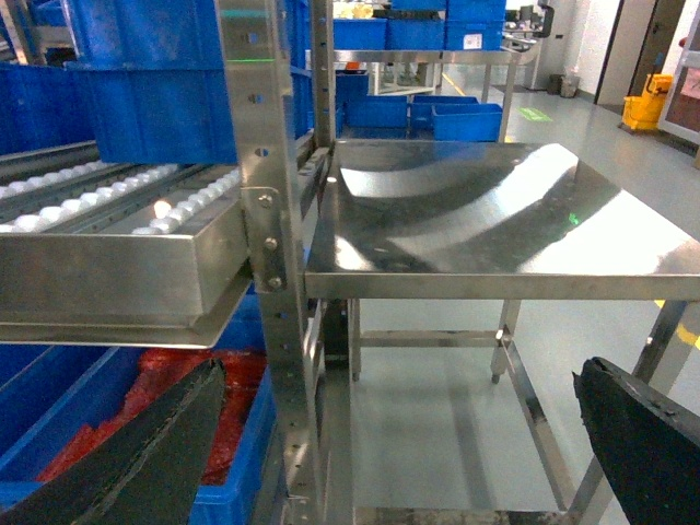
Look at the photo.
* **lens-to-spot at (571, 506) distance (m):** 0.888
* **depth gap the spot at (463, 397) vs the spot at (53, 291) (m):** 1.083
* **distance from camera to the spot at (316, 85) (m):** 0.986
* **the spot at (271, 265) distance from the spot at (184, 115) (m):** 0.439
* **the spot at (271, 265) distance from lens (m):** 0.473
